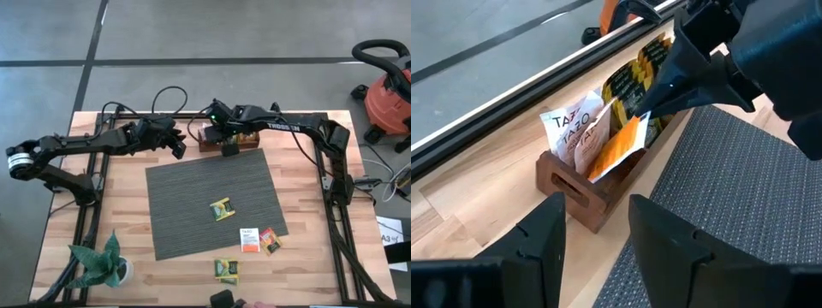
### Tell me how much farther the gripper must advance to line up with the packets at 595,137. Measure in metres. Digits only.
0.138

### With a tolerance of 0.03 m, is the gripper pointed at the packets at 595,137?
yes

